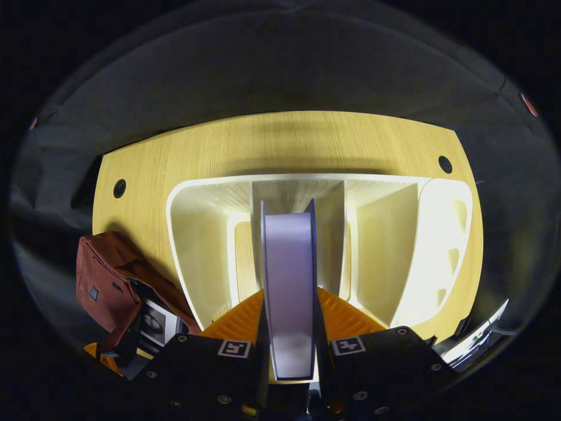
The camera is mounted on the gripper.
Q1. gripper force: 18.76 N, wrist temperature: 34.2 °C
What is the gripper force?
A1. 18.76 N

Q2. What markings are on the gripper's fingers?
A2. Each finger has a small black-and-white square marker on it.

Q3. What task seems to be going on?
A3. The gripper seems to be putting a slim object into a divided tray or taking it out.

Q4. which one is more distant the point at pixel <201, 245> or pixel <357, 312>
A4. The point at pixel <201, 245>

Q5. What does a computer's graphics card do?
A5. It processes and renders images so they can be shown on a display.

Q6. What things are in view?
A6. A gripper holding a slim box-like object, a cream tray with compartments, a wooden surface, and a dark red bag or pouch.

